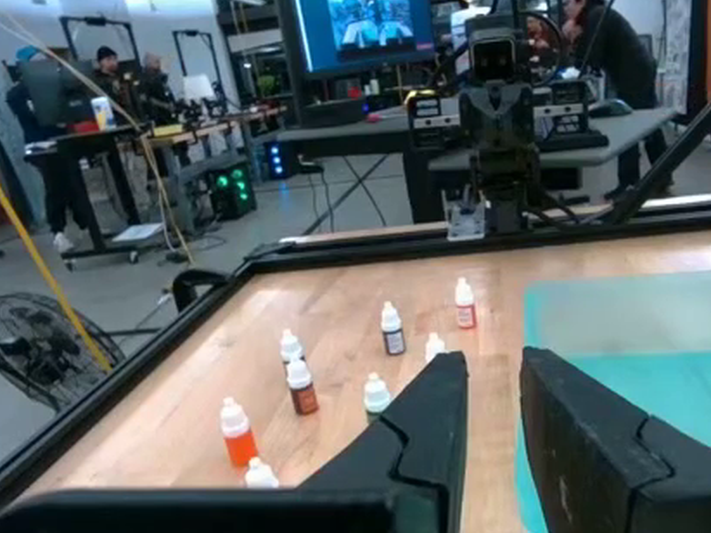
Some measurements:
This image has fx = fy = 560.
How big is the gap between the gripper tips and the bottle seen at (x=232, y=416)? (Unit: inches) Roughly 12.7 in.
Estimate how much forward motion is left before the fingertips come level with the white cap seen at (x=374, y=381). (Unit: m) Roughly 0.246 m.
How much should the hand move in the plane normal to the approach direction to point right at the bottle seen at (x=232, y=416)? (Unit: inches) 5.9 in to the left, 6.8 in down.
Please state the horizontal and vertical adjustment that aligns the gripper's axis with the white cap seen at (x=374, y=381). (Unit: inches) 2.1 in to the left, 6.1 in down.
